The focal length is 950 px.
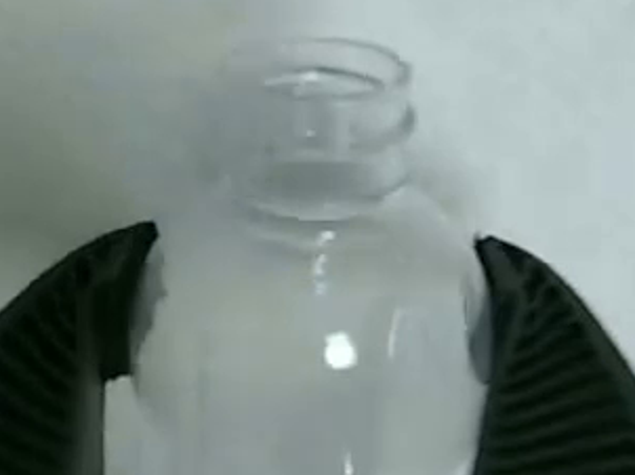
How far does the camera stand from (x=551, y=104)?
0.442ft

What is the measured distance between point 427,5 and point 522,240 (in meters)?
0.04

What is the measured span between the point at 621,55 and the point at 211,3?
0.06m

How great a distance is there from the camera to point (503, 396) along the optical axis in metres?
0.10

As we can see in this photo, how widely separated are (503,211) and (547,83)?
2.0cm

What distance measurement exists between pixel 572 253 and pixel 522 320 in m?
0.03

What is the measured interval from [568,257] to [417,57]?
39 mm

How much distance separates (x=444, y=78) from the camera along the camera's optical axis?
13.4 centimetres

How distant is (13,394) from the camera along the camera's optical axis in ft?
0.34

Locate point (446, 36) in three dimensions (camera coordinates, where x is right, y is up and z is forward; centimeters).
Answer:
(1.8, 2.8, 13.1)

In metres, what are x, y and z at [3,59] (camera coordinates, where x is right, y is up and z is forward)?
(-0.045, 0.025, 0.132)

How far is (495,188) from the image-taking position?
0.460 ft

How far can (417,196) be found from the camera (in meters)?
0.14

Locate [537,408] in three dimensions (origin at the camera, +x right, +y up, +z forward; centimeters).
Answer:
(2.3, -1.8, 10.2)

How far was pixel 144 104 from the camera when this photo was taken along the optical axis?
5.36 inches

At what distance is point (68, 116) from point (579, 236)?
0.254ft

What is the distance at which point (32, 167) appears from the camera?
13.9 centimetres

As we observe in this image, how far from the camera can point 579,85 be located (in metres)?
0.13
